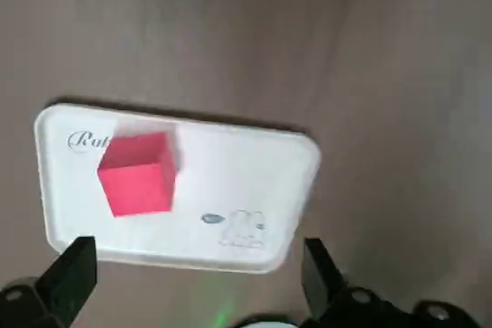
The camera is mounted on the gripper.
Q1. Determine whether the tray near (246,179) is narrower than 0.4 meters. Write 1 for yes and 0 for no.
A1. 1

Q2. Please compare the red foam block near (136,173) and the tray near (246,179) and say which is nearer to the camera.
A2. The red foam block is closer.

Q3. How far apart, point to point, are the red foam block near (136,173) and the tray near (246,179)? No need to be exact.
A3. Roughly 0.14 meters.

